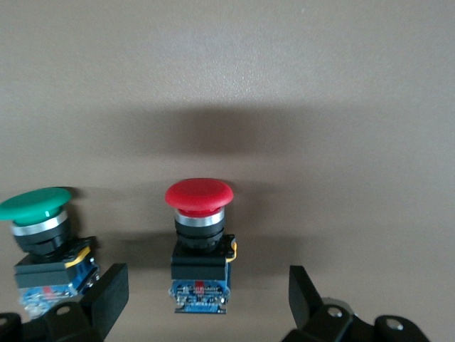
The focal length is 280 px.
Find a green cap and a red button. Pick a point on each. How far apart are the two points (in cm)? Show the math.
Green cap: pixel (30, 208), depth ≈ 15.4 cm
Red button: pixel (197, 197), depth ≈ 15.1 cm
Gap across the image ≈ 9.5 cm
Depth gap = 15.4 - 15.1 = 0.3 cm
Total distance = √(gap across the image² + depth gap²) = √(9.5² + 0.3²) = 9.5 cm
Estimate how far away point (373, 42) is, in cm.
15.4
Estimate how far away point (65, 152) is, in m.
0.17
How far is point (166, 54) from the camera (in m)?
0.16
